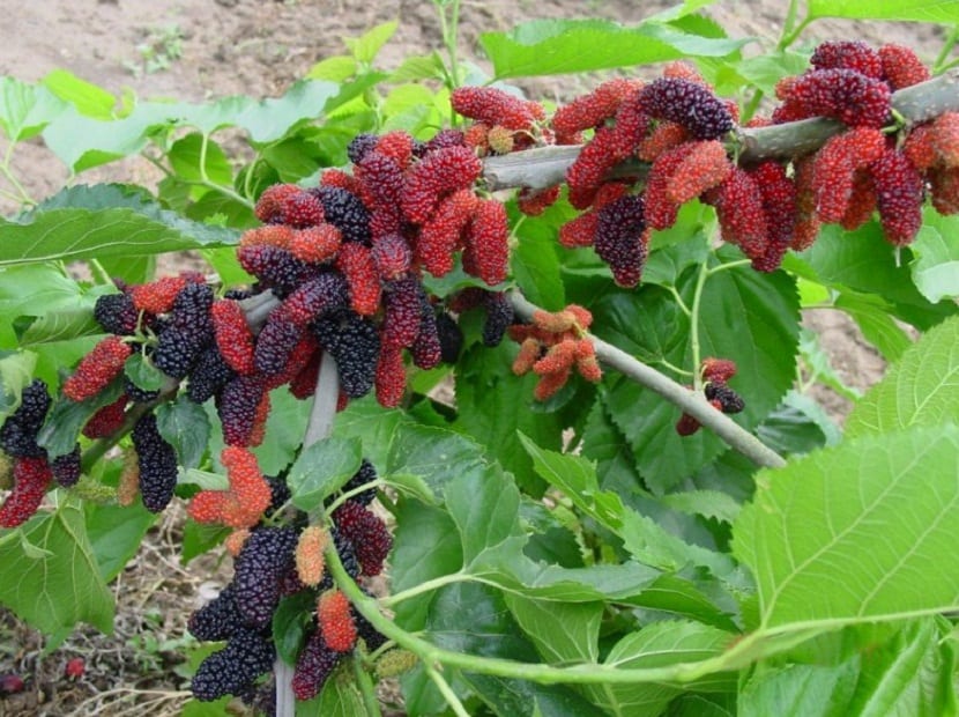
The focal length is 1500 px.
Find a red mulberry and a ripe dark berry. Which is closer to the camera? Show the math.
Red mulberry: pixel (837, 98), depth: about 35.8 cm
Ripe dark berry: pixel (154, 464), depth: about 40.0 cm
Depths: 35.8 < 40.0
Answer: red mulberry
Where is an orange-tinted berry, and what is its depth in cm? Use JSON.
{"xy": [97, 369], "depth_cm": 38.4}
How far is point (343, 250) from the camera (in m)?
0.387
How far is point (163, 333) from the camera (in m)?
0.388
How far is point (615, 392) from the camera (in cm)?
57.9
